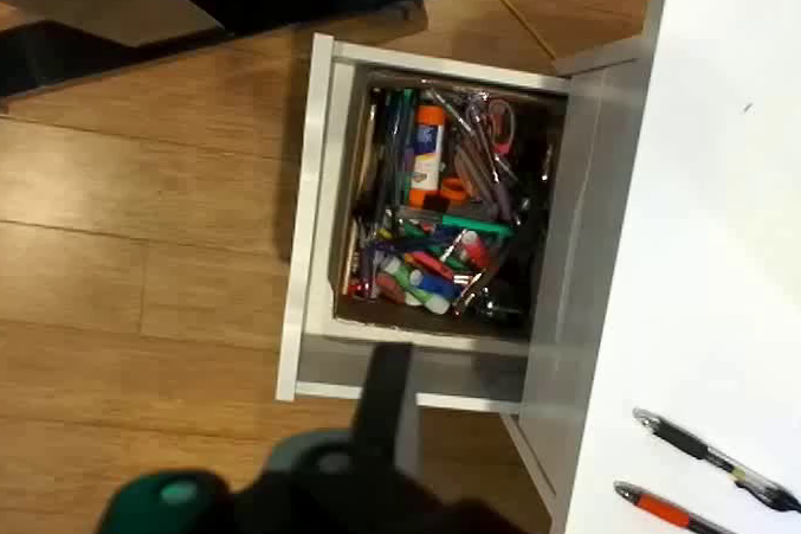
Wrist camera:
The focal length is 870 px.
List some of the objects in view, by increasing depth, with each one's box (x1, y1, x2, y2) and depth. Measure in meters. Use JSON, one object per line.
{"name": "glue stick", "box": [409, 104, 445, 207], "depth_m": 0.822}
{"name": "white drawer", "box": [277, 34, 570, 413], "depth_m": 0.872}

